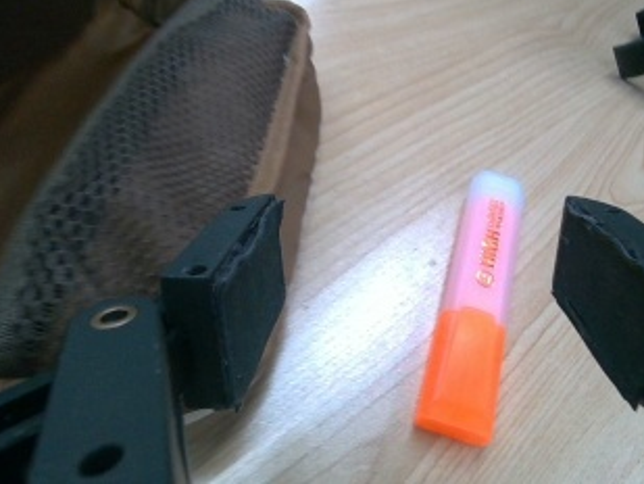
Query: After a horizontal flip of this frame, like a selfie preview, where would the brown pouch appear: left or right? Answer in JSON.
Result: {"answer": "right"}
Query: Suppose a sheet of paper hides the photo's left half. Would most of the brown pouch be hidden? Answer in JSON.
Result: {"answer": "yes"}
